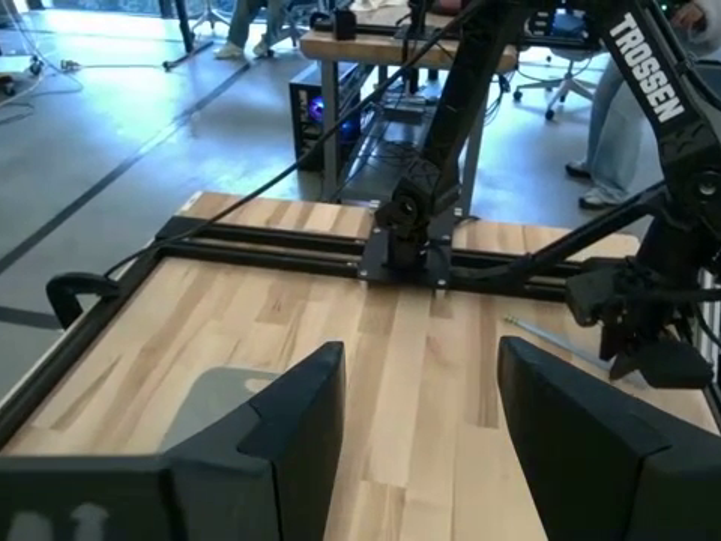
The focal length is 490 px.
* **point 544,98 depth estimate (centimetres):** 358.6
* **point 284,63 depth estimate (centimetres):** 402.9
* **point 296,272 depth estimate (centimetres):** 70.6
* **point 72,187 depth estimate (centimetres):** 248.5
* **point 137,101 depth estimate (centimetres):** 336.3
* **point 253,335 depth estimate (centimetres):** 61.0
